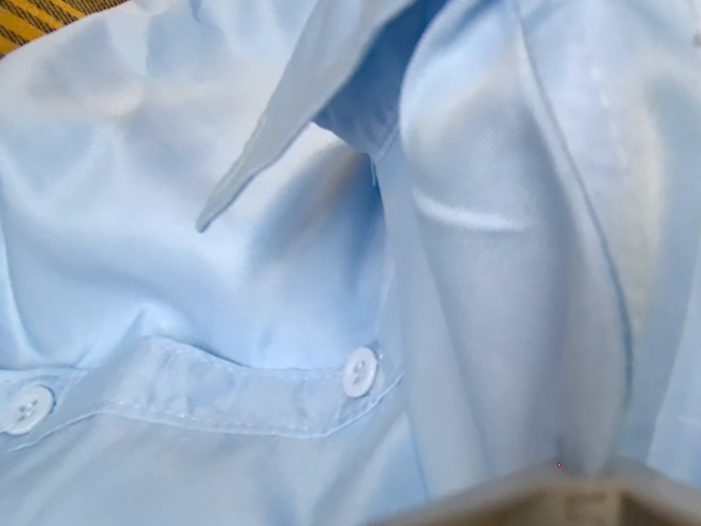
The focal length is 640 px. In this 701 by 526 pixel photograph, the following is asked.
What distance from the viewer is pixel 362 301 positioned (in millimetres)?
177

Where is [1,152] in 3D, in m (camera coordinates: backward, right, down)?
(-0.207, -0.084, -0.025)

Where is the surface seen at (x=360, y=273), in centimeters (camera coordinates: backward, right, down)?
(-17.9, 0.4, 0.3)

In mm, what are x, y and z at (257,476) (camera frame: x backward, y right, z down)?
(-159, -19, 46)

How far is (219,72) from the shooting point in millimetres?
229

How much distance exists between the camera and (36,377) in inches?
8.24

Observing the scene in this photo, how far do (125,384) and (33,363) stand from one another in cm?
3.8

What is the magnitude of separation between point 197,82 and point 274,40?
0.028 metres

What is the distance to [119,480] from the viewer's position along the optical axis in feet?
0.553

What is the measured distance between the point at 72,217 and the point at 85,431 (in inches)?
2.07

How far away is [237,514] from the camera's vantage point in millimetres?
152

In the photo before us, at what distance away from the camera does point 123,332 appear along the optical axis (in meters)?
0.204

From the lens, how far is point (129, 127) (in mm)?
212

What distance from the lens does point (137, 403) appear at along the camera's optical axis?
0.184 meters

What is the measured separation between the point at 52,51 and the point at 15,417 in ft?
0.328

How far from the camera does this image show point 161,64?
232mm

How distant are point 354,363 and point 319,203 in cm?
4.1
